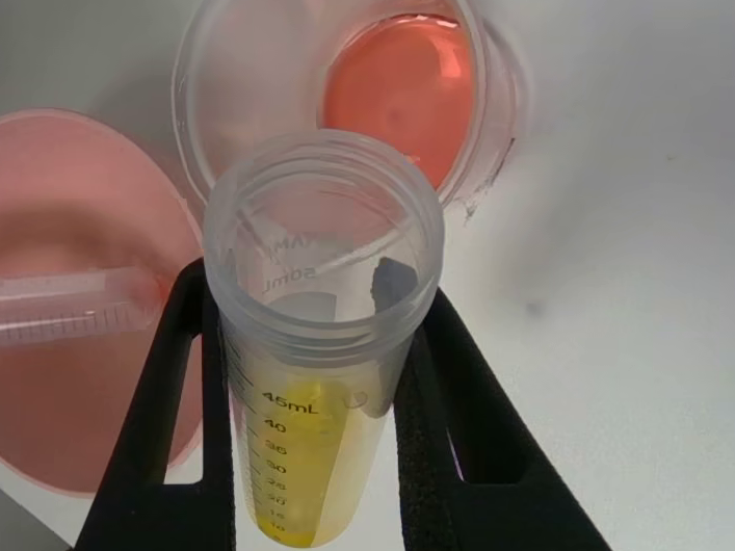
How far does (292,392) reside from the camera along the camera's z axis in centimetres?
10.5

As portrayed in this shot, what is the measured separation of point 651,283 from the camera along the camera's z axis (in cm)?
25.3

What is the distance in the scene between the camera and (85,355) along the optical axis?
0.301m

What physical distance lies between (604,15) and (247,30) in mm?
126

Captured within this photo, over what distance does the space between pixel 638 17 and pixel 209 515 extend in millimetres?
226

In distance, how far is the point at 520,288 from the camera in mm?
265

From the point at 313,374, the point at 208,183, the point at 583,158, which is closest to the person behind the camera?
the point at 313,374

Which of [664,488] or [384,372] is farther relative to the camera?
[664,488]

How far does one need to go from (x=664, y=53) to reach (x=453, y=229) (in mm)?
87

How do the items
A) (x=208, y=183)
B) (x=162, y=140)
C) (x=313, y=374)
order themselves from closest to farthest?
(x=313, y=374) → (x=208, y=183) → (x=162, y=140)

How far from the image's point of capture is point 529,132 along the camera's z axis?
0.254m

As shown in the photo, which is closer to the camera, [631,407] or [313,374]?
[313,374]

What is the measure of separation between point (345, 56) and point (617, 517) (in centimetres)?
20.4

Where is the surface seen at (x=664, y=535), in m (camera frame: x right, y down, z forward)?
(0.108, 0.097, 0.267)

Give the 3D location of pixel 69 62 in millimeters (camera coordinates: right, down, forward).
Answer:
(-140, -100, 299)

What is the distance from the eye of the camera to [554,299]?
0.862 ft

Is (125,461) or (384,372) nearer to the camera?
(125,461)

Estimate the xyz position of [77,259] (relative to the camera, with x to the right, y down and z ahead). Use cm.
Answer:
(-13.9, -0.8, 30.3)

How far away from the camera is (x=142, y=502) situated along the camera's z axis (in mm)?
72

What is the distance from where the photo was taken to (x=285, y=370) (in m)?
0.101

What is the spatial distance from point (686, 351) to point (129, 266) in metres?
0.228

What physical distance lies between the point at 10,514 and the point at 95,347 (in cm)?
41.9

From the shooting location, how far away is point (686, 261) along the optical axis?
249 mm
